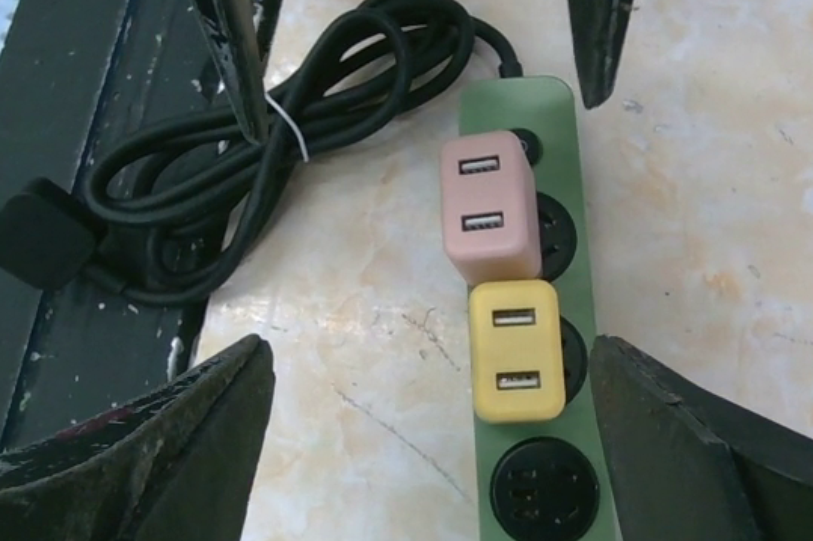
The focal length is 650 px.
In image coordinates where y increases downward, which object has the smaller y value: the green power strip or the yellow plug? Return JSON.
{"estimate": "the green power strip"}
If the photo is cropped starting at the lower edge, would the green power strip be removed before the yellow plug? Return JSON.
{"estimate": "no"}
